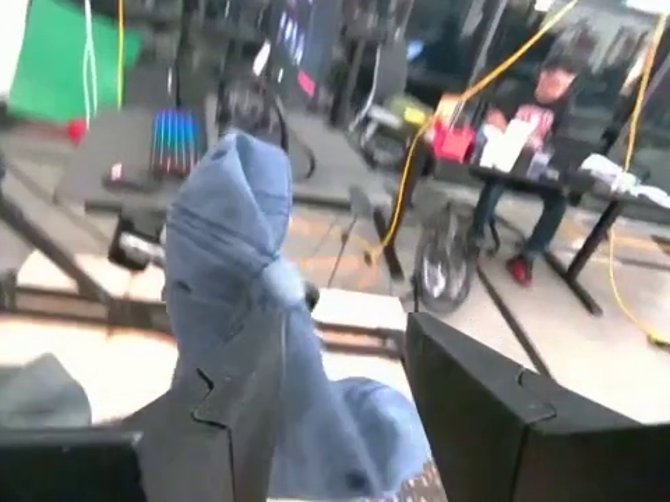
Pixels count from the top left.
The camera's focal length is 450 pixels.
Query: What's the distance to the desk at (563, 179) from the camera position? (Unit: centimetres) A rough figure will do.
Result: 240 centimetres
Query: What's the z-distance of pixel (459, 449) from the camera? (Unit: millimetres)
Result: 79 millimetres
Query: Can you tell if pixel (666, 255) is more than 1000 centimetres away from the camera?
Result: nope
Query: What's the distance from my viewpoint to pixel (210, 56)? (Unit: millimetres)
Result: 2761 millimetres
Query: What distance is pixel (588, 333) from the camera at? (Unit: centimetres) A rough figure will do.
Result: 270 centimetres
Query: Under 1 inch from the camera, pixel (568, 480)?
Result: nope
